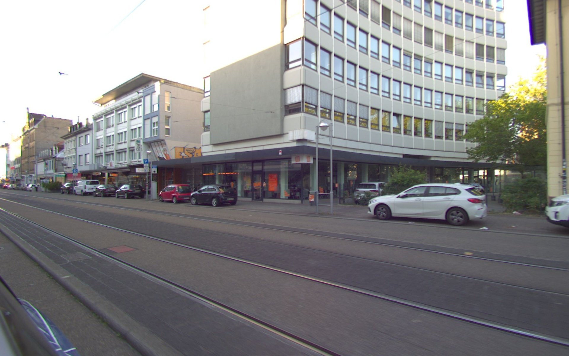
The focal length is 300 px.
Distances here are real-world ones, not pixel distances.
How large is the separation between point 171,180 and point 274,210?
2552 centimetres

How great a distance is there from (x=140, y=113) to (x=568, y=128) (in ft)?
132

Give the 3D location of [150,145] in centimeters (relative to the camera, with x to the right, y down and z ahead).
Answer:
(-1610, -379, 3667)

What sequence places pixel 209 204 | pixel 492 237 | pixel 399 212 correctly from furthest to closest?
pixel 209 204 > pixel 399 212 > pixel 492 237

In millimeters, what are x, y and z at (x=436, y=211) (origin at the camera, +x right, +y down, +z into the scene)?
(5716, 1218, 10815)

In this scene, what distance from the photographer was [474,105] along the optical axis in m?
34.9

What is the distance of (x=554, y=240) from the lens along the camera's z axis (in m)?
7.88

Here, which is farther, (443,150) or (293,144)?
(443,150)

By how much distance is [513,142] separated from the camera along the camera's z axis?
1848 cm

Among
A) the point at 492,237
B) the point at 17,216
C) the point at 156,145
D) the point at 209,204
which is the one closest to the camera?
the point at 492,237

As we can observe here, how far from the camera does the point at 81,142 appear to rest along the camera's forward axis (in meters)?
52.8

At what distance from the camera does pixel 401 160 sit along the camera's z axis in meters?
26.5

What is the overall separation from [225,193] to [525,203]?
52.6 feet

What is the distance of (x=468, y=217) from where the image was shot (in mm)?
10275

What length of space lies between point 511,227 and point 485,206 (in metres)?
0.97

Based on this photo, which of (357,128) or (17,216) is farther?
(357,128)

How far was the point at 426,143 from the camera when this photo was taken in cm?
3131

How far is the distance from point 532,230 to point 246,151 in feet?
61.1

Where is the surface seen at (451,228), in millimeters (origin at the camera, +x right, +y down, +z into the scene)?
(5812, 1711, 10051)

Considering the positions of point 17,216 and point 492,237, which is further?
point 17,216

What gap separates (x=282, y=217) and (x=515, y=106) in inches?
816

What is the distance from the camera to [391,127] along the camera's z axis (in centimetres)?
2838

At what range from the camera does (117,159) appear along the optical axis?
42.6 m
